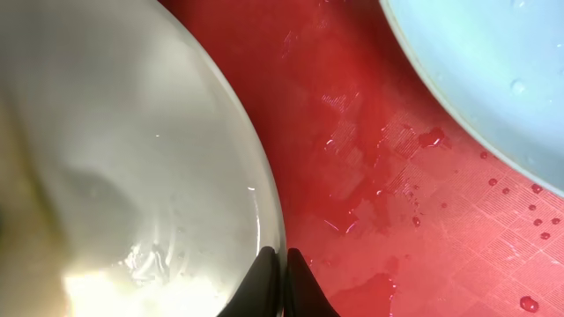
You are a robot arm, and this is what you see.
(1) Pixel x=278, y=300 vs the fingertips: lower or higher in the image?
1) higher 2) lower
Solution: 2
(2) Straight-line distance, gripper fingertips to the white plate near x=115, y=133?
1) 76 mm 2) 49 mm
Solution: 1
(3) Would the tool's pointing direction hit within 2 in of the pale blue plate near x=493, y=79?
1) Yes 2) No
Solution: 2
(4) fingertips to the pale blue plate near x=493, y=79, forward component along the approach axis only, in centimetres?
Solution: 0.5 cm
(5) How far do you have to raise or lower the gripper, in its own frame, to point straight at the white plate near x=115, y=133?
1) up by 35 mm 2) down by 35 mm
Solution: 1
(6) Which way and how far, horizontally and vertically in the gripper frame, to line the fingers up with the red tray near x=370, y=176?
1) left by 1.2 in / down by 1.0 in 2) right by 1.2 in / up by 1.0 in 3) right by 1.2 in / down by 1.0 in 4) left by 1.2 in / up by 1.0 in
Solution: 2
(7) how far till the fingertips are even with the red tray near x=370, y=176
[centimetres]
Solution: 1.3 cm
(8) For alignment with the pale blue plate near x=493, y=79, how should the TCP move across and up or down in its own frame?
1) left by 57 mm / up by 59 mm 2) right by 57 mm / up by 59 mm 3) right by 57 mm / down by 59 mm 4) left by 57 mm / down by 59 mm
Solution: 2
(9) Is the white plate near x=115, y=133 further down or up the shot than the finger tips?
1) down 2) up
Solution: 2
